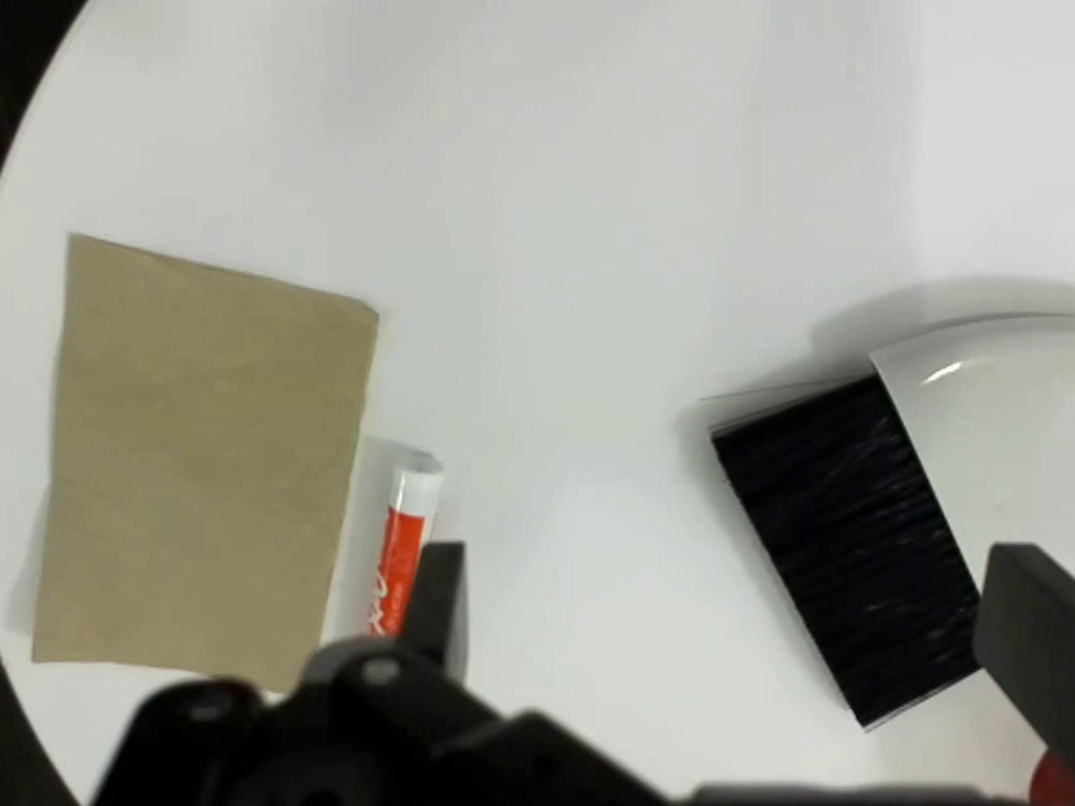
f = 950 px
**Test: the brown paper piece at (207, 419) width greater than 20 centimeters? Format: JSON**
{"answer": false}

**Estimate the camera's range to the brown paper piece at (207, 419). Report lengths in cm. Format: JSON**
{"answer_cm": 34.5}

